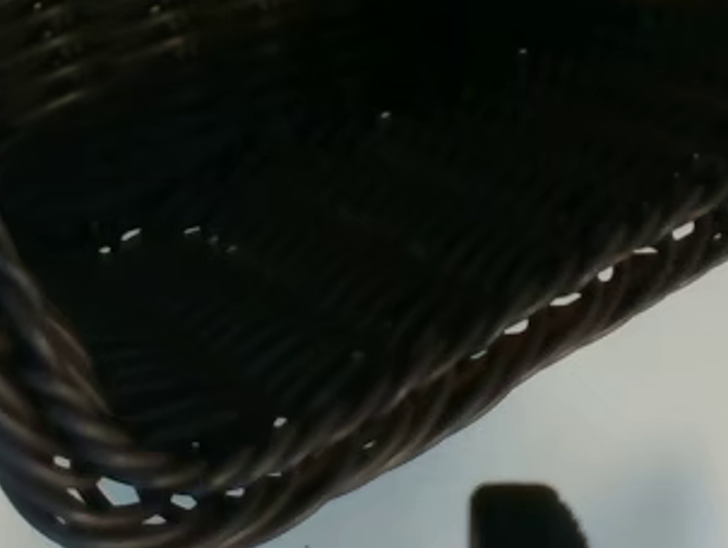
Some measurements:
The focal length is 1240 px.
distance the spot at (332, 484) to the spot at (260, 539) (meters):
0.011
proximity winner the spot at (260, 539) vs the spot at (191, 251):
spot at (260, 539)
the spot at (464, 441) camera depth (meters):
0.244
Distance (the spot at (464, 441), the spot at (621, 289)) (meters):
0.083
